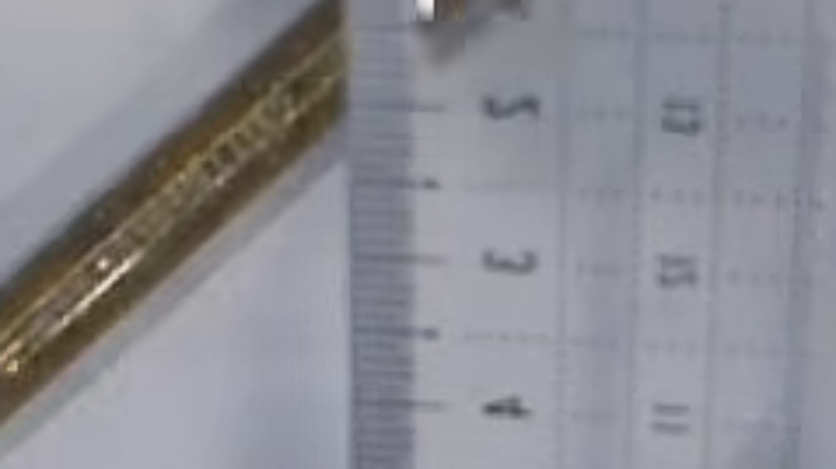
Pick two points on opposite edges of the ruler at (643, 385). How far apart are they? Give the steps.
Physical span ≈ 2.9 cm
Edge pixels: (355, 385), (802, 385)
Span in the image = 802 - 355 = 447 px
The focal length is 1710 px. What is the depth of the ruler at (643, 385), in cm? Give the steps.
Distance = focal length · physical span / span in the image = 1710 · 2.9 / 447 = 11.1 cm
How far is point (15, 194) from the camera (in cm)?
24.5
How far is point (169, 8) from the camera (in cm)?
24.4
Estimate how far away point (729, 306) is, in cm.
11.0
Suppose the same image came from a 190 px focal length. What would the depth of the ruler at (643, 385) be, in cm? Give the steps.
Distance = focal length · physical span / span in the image = 190 · 2.9 / 447 = 1.2 cm
